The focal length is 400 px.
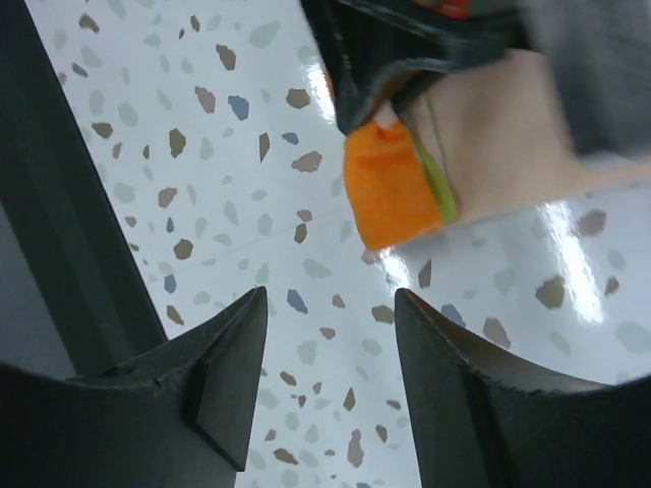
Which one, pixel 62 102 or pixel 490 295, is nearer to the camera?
pixel 490 295

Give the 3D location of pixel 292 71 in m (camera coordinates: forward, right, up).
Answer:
(0.244, -0.025, 0.109)

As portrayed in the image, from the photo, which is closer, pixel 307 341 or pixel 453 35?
pixel 453 35

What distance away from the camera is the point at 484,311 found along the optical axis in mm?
235

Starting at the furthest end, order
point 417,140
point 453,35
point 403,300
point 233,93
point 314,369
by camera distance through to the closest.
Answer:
point 314,369
point 233,93
point 417,140
point 403,300
point 453,35

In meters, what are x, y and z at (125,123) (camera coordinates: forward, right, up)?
(0.293, -0.154, 0.094)

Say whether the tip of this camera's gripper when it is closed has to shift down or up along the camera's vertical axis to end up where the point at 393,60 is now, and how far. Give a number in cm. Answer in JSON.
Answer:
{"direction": "up", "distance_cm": 8.1}

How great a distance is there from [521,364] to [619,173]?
0.549 feet

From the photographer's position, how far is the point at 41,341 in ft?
1.204

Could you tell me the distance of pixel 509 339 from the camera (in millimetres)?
234

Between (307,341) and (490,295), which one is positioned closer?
(490,295)

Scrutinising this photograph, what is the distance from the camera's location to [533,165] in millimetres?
209

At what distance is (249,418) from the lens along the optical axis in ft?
0.399

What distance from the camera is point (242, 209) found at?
27.5 centimetres

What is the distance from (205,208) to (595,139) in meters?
0.252

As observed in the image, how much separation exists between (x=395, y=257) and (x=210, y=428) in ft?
0.586

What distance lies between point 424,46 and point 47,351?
1.361 ft

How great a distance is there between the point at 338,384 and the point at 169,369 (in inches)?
8.59

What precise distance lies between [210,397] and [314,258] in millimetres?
184

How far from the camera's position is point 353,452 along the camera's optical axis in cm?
28.6

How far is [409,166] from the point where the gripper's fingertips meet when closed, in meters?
0.093

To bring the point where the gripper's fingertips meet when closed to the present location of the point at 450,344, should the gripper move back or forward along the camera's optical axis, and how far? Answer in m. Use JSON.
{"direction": "back", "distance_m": 0.058}

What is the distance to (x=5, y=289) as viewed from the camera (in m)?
0.369

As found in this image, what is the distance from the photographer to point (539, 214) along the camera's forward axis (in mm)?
215

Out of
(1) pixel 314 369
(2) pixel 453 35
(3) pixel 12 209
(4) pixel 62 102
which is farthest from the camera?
(3) pixel 12 209

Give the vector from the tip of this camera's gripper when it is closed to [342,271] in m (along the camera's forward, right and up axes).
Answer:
(0.110, 0.007, 0.004)

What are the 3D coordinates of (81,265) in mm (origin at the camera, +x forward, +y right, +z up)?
(332, -211, -13)
